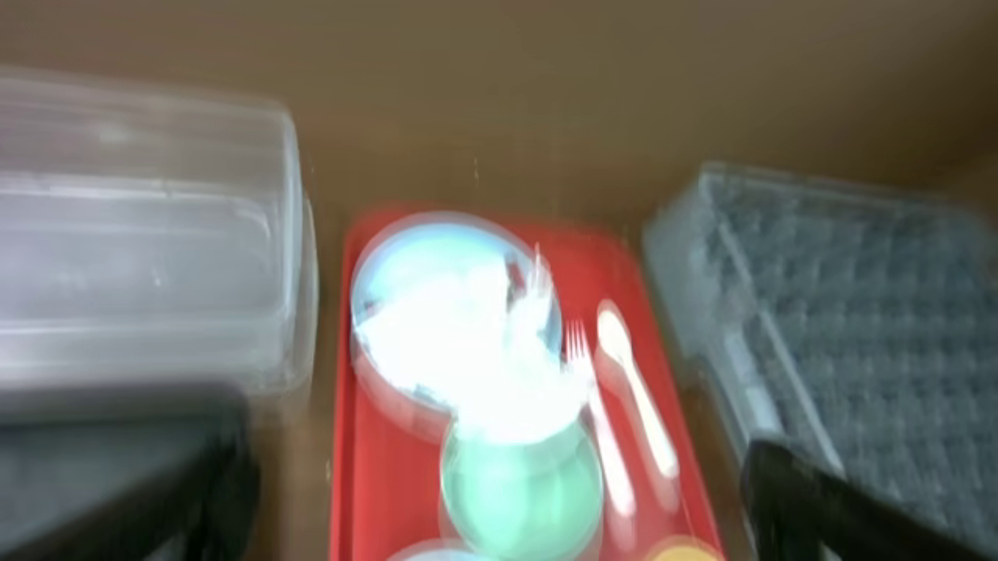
The TCP, moving up or down in the tool frame to center on the red serving tray at (385, 462), needs to go 8.3 in down.
The forward distance from the fingertips along the approach axis to the red serving tray at (385, 462) is 8.0 in.
Compared with the fingertips, the red serving tray at (385, 462) sits off to the side by 3.3 in left.
